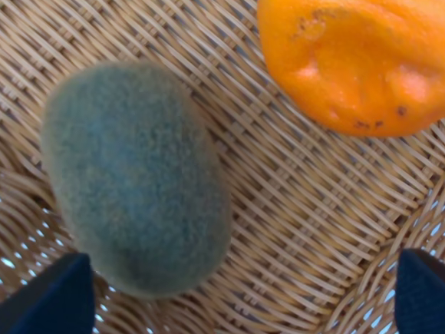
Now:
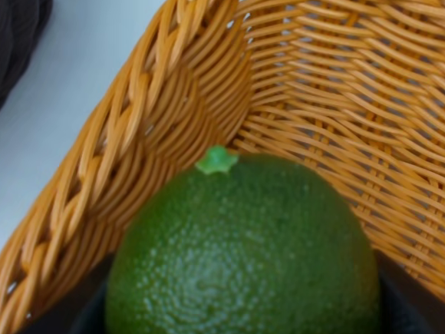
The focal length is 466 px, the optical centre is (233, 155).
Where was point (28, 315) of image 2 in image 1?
on the gripper
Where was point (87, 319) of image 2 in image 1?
on the gripper
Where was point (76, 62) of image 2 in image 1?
out of view
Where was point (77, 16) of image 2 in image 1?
out of view
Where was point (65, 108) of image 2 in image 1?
out of view
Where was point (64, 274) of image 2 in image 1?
on the gripper
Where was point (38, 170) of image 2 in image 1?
out of view
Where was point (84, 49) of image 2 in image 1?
out of view
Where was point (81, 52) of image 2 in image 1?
out of view
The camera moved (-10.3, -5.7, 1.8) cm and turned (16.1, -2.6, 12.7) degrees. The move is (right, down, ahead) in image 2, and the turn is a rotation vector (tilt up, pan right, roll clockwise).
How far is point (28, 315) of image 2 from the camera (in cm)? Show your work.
In image 1: it moves with the camera, so can't triangulate
Depth by eye ≈ 8.4 cm
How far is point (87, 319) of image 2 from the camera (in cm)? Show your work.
In image 1: it moves with the camera, so can't triangulate
Depth by eye ≈ 9.7 cm
